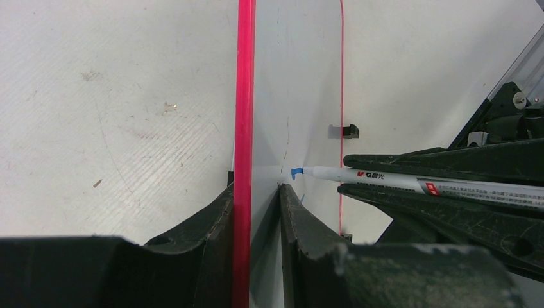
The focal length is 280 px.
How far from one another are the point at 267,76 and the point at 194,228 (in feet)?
0.255

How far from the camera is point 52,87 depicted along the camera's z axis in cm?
32.4

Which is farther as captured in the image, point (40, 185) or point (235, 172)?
point (40, 185)

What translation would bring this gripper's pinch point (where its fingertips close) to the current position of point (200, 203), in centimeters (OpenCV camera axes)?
(-8.7, 4.3, 21.5)

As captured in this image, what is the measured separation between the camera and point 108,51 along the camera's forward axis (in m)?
0.337

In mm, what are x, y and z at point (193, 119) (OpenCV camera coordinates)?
(-100, -50, 361)

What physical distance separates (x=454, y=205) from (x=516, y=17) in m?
0.567

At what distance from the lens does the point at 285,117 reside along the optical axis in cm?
15.6

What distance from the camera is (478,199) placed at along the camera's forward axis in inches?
4.94

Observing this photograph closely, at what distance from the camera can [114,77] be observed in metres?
0.339

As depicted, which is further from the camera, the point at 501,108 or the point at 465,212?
the point at 501,108

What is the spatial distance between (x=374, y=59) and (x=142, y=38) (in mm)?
330

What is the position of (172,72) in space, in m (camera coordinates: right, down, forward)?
(-0.126, -0.109, 0.355)

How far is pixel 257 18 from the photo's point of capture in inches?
4.77

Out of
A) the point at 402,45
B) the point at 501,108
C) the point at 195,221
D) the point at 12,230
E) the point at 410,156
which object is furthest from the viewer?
the point at 501,108

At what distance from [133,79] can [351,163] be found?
0.303 meters

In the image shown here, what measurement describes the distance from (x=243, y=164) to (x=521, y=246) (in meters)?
0.121

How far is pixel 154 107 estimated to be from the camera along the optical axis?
350mm

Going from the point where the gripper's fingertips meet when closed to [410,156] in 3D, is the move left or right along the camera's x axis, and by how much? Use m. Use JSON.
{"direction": "right", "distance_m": 0.078}

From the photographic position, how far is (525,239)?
4.49 inches

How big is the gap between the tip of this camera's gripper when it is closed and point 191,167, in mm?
233

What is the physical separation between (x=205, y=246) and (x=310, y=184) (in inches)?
5.84

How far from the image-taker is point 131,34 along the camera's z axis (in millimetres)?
343

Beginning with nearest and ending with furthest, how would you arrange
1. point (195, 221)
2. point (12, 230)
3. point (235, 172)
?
point (195, 221) → point (235, 172) → point (12, 230)

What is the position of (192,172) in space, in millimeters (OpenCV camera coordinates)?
(-102, 20, 361)

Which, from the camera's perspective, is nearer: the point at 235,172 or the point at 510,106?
the point at 235,172

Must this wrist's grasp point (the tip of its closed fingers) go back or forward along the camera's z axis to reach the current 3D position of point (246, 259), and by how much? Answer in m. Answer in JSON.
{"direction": "back", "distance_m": 0.040}
